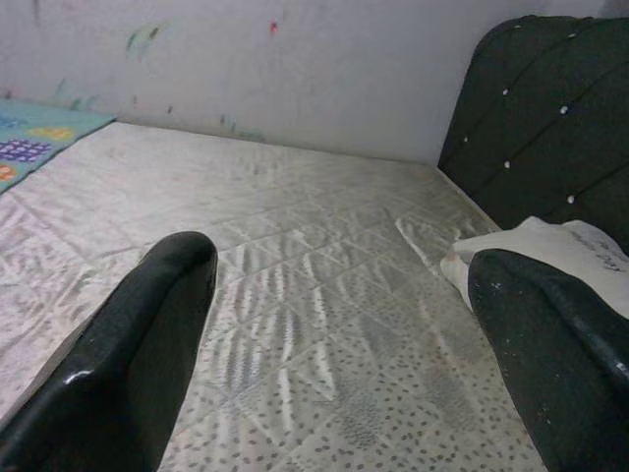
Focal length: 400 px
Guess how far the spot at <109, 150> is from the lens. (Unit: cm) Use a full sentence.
The spot at <109, 150> sits 115.4 cm from the camera.

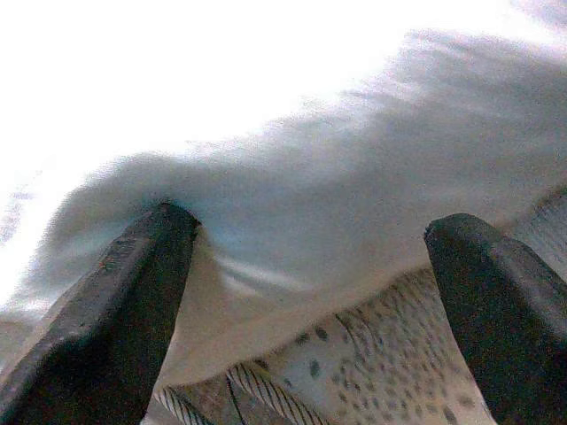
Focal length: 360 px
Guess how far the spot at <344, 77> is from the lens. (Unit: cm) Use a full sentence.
The spot at <344, 77> sits 9.3 cm from the camera.

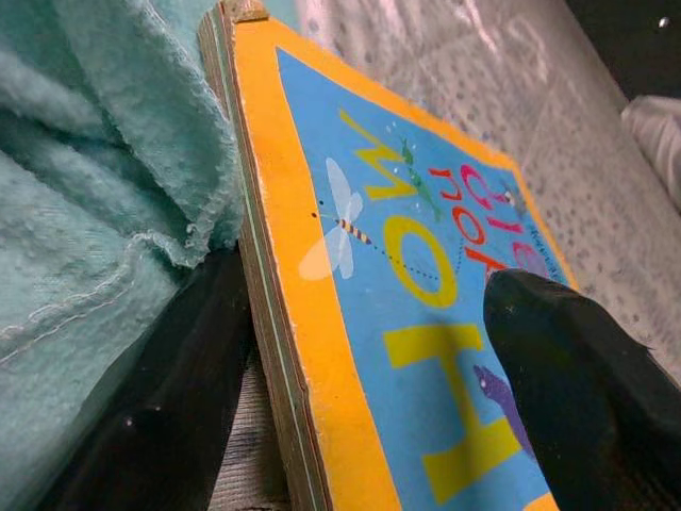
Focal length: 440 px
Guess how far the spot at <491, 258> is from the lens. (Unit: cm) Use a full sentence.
The spot at <491, 258> sits 16.5 cm from the camera.

